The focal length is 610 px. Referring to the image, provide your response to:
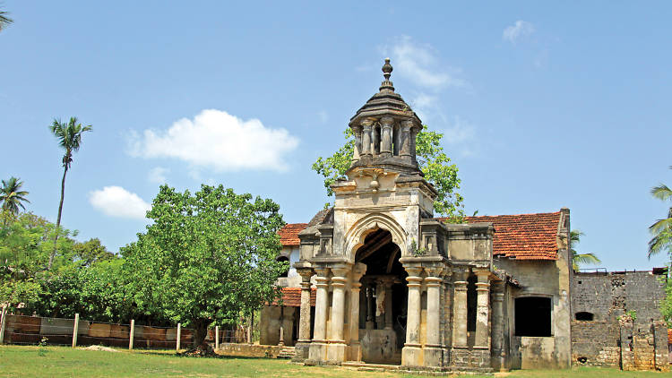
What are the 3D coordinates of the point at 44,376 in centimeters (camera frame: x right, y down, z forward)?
(-553, 356, 1163)

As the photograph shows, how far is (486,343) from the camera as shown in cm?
1831

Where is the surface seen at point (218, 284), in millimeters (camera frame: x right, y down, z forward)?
(-4078, 3303, 21250)

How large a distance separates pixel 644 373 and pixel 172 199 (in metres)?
18.2

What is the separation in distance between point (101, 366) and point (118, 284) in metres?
13.1

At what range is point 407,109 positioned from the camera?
814 inches

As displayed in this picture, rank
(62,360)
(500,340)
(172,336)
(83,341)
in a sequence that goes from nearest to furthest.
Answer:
(62,360) → (500,340) → (83,341) → (172,336)

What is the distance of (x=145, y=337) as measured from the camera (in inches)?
1141

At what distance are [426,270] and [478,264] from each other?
176 centimetres

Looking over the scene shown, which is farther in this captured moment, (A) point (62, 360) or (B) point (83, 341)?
(B) point (83, 341)

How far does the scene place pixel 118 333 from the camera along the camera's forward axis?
27375 millimetres

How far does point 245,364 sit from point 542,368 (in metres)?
13.0

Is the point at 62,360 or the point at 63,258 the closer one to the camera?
the point at 62,360

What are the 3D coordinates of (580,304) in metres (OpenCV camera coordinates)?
(14.20, 6.70, 35.72)

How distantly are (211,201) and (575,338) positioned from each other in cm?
1608

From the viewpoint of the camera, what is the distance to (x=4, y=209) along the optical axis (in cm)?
4034

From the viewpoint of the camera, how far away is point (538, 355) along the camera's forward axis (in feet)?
83.4

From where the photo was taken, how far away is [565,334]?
25.8 m

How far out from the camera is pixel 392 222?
1881cm

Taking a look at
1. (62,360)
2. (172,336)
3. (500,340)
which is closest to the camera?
(62,360)

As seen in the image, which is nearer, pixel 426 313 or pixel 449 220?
pixel 426 313

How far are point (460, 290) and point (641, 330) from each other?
995 centimetres

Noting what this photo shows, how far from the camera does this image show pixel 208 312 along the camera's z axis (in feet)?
70.8
